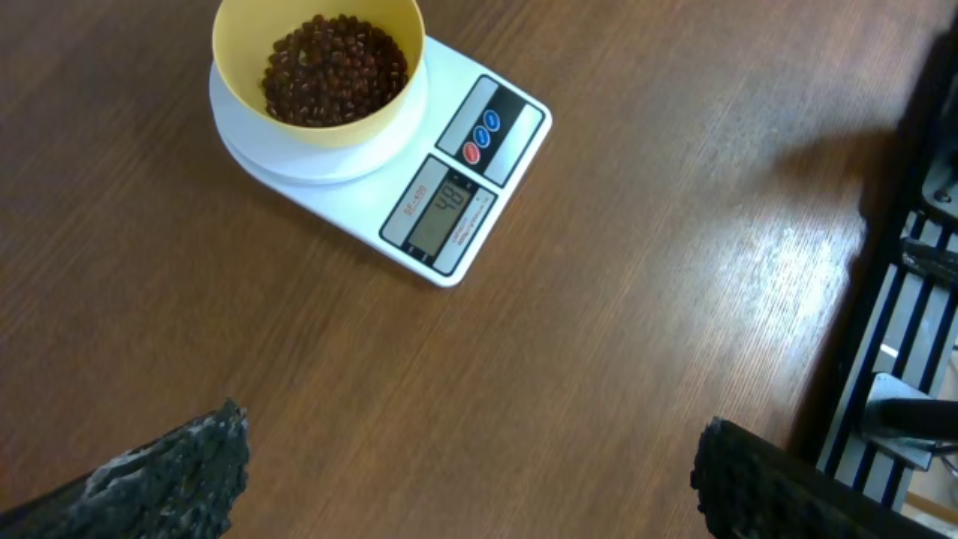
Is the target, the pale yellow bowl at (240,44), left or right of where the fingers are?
From what I can see, left.
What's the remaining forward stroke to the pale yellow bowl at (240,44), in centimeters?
Roughly 24.8 centimeters ahead of the tips.
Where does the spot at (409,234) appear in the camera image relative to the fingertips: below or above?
In the camera image, the spot at (409,234) is above the fingertips.
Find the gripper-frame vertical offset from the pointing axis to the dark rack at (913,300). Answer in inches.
The TCP, moving up or down in the gripper frame to center on the dark rack at (913,300), needs to go 3.8 inches down.
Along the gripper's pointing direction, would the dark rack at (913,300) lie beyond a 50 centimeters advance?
no
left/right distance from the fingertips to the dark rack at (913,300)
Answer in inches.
Looks like 12.1 inches right.
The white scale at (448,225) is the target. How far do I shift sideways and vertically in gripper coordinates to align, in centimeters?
To line the gripper up with the white scale at (448,225) in its own frame, it should move 2.1 centimeters left and 4.5 centimeters down.
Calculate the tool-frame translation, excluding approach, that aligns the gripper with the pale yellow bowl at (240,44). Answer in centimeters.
The gripper should go 14.4 centimeters left and 6.7 centimeters up.
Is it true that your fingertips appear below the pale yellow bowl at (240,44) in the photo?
Yes.
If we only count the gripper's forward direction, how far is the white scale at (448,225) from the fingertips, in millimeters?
237 millimeters.
